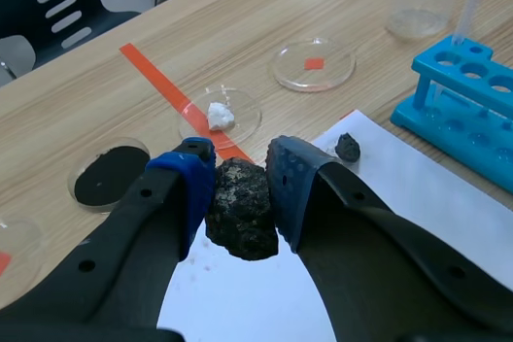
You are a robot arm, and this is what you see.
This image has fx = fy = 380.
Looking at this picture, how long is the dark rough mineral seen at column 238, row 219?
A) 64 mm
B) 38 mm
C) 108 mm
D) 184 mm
B
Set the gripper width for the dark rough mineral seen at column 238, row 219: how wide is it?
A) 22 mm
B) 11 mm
A
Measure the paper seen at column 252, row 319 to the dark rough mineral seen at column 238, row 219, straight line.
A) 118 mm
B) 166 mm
B
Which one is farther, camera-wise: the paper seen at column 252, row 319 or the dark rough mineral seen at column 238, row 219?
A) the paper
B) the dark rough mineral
A
